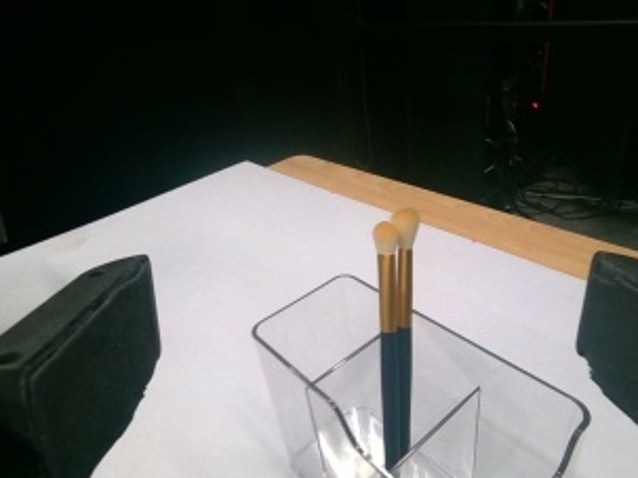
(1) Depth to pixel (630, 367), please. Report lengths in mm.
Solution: roughly 80 millimetres
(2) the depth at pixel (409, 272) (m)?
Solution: roughly 0.203 metres
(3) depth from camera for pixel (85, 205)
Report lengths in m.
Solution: roughly 1.094 metres
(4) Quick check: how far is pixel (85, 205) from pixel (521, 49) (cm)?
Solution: roughly 163.3 centimetres
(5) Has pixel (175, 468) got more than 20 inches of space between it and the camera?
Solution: no
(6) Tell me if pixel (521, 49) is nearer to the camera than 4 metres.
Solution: yes
